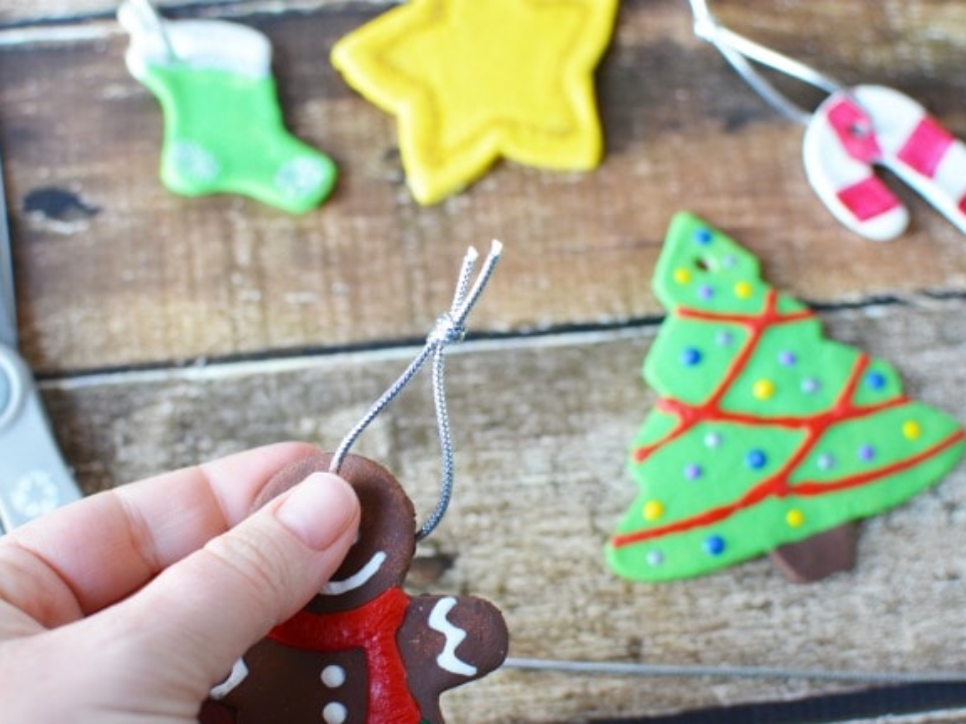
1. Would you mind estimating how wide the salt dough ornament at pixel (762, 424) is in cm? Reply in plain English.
Approximately 8.1 centimeters.
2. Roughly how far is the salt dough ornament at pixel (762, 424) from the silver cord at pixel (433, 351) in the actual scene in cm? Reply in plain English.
About 12.8 centimeters apart.
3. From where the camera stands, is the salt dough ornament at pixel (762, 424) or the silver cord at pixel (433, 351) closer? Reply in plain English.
That's the silver cord.
